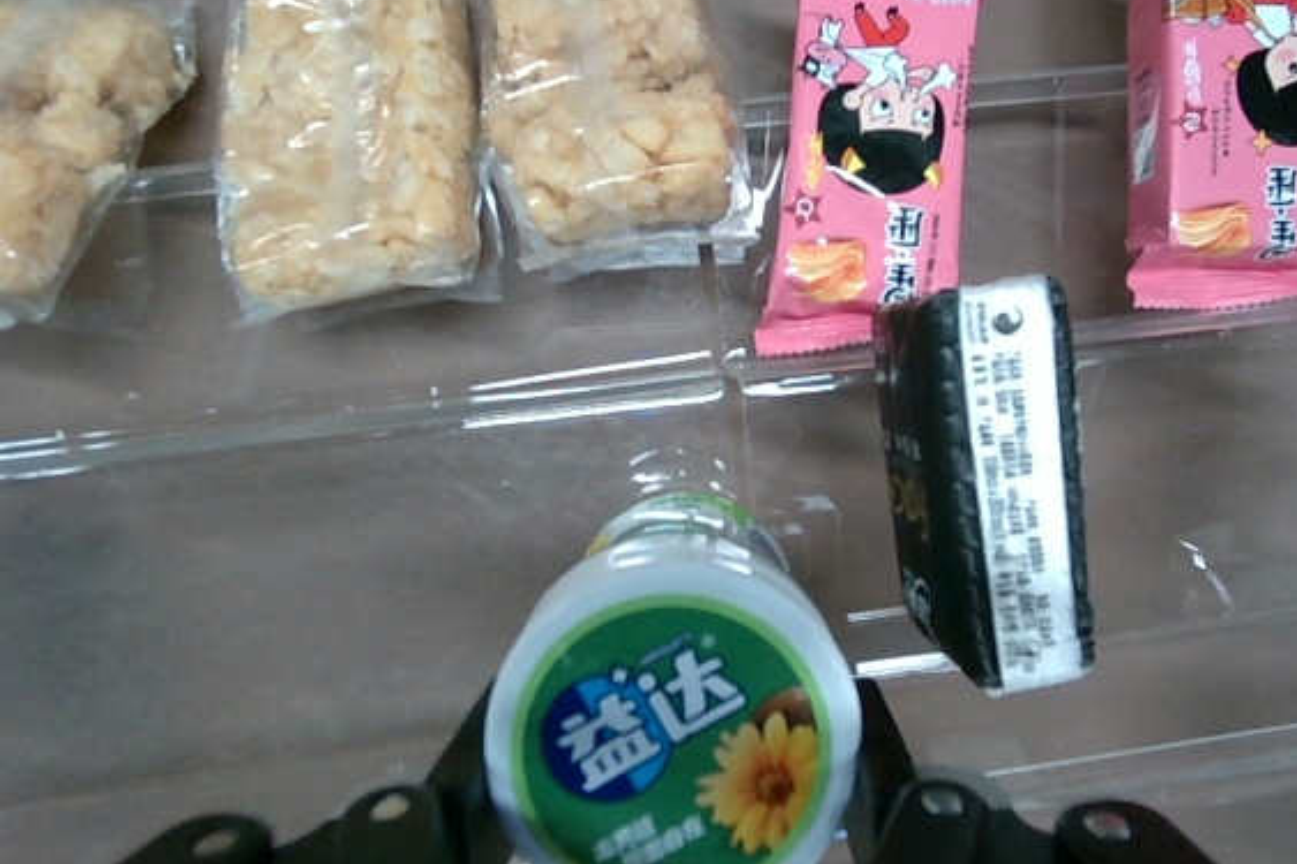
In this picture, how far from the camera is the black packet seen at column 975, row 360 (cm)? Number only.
15.8
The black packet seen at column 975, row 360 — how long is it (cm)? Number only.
7.4
